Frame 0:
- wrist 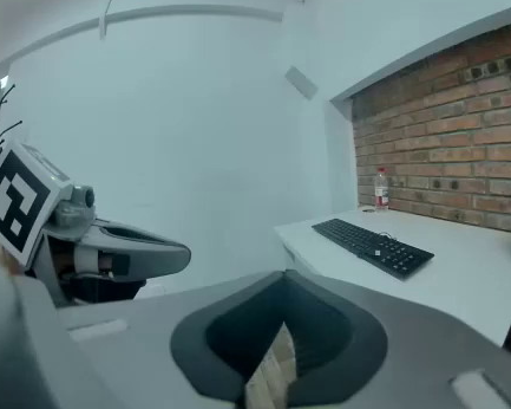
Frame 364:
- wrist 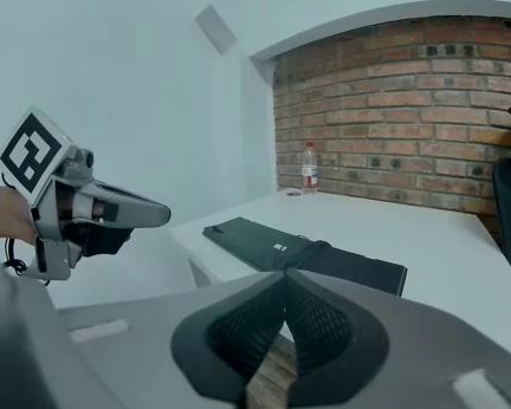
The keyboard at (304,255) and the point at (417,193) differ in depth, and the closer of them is the keyboard at (304,255).
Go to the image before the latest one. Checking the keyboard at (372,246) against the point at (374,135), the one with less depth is the keyboard at (372,246).
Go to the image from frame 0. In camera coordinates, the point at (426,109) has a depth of 0.47 meters.
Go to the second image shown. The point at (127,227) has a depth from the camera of 0.17 meters.
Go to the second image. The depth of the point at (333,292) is 0.08 meters.
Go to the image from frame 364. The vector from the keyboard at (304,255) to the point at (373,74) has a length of 0.68 meters.
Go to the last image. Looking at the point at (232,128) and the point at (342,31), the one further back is the point at (232,128).
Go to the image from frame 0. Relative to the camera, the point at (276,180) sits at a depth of 1.06 meters.
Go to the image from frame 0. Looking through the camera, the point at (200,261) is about 1.05 meters away.
